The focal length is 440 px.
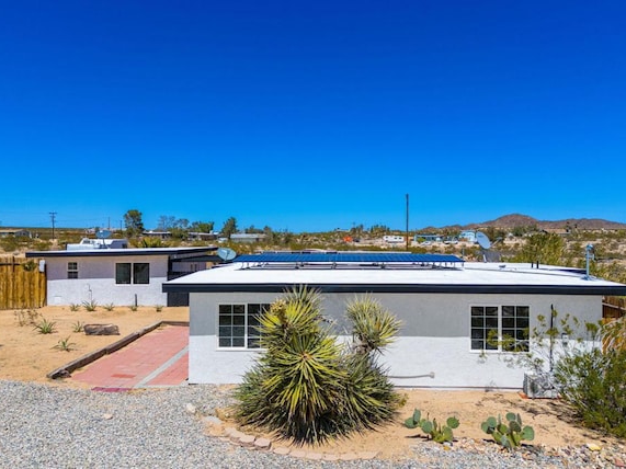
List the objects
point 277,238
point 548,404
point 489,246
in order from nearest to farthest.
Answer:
point 548,404, point 489,246, point 277,238

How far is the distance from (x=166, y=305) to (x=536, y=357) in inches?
667

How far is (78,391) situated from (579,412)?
1033 cm

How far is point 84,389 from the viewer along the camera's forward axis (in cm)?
991

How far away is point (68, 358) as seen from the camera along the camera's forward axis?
40.5ft

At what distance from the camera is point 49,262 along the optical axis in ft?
70.5

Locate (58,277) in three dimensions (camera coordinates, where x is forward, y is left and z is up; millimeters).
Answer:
(21522, 12432, -2126)

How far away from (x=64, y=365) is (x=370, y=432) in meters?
8.53

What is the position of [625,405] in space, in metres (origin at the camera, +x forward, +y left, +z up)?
(7.41, -5.39, -2.96)

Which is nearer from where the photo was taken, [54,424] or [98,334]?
[54,424]

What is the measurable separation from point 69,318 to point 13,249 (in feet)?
121

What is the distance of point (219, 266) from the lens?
1461 centimetres

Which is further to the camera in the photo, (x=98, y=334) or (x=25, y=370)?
(x=98, y=334)

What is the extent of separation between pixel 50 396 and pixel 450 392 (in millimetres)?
8594

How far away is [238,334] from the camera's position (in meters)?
10.2

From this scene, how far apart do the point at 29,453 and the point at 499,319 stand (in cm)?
929

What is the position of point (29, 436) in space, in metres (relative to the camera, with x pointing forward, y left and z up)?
(7.29, 4.70, -3.35)

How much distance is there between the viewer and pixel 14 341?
47.2 feet

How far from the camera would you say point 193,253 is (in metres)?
23.8

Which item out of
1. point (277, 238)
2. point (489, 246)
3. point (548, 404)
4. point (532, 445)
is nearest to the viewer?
point (532, 445)

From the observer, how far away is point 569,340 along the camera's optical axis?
9.80m

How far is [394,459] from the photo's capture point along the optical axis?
6.68 meters

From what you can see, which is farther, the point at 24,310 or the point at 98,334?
the point at 24,310
